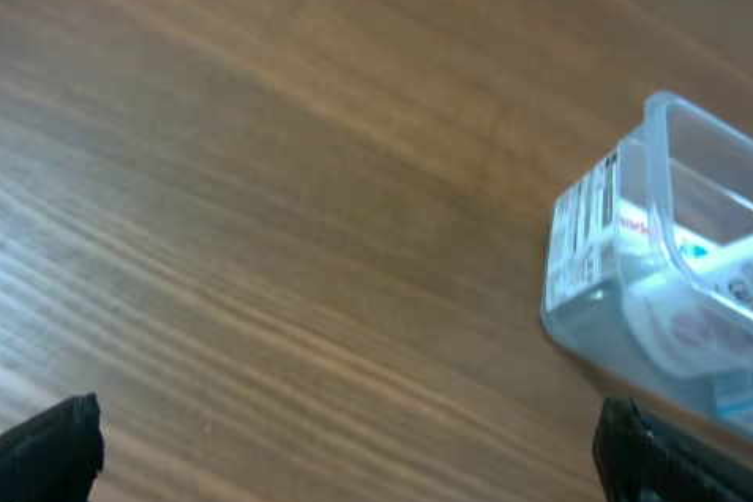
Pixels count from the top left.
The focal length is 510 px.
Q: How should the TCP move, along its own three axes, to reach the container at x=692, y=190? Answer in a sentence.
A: In the end effector's own frame, reaching the container at x=692, y=190 takes a move of 0.215 meters to the right, 0.041 meters down and 0.233 meters forward.
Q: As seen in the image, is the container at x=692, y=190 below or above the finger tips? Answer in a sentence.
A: In the image, the container at x=692, y=190 is above the finger tips.
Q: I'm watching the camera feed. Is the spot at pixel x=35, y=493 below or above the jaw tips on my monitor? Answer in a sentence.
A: The spot at pixel x=35, y=493 appears below the jaw tips in the picture.
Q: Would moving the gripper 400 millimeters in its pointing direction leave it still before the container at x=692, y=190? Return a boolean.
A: false
